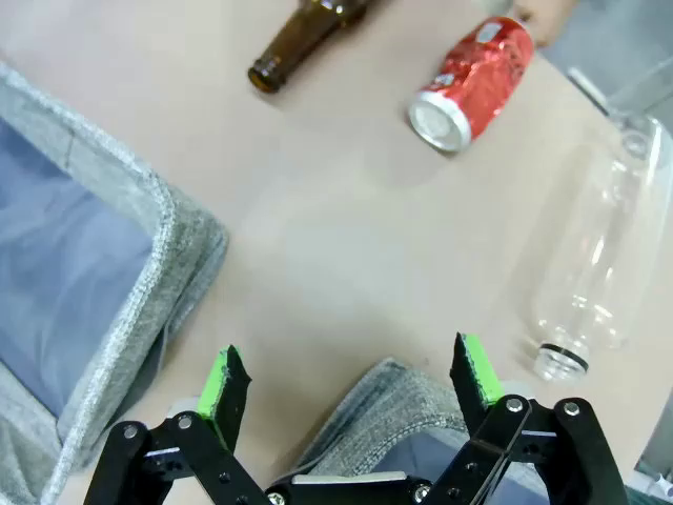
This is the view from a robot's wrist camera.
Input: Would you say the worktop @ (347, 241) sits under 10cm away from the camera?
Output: Nope.
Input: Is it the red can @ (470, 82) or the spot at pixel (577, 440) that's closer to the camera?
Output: The spot at pixel (577, 440).
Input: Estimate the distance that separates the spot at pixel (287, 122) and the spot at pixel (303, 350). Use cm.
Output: 15.2cm.
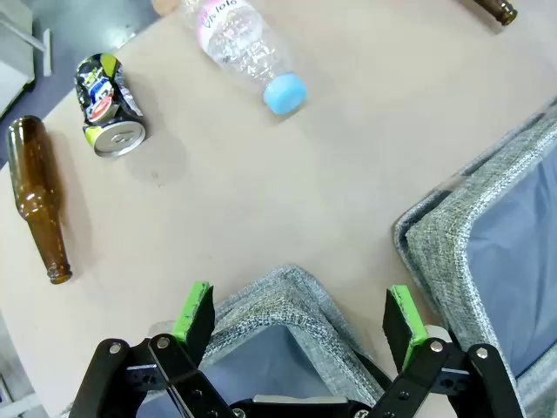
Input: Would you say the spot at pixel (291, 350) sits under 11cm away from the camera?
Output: Nope.
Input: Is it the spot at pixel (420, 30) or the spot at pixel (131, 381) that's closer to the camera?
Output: The spot at pixel (131, 381).
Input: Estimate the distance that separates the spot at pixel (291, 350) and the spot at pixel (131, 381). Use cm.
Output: 17.1cm.
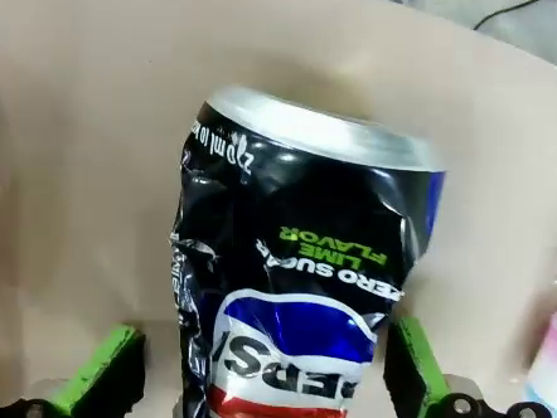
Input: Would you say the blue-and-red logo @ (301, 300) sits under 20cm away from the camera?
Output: Yep.
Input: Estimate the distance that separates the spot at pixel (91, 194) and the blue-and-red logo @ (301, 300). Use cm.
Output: 6.9cm.
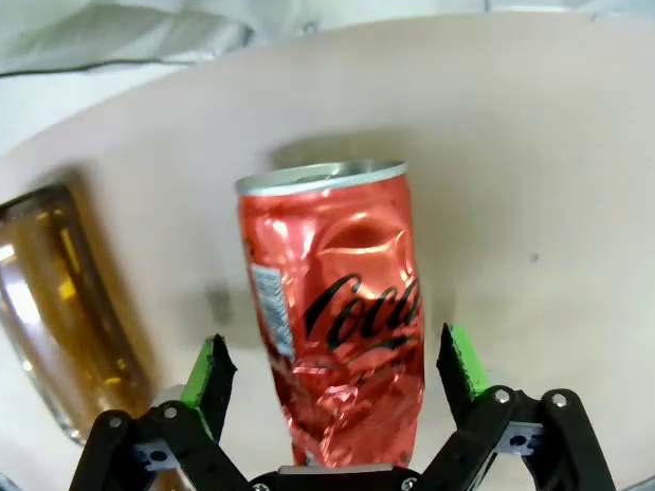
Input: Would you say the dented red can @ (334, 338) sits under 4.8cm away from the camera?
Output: Nope.
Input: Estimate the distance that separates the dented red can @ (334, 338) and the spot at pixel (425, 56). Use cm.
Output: 9.4cm.
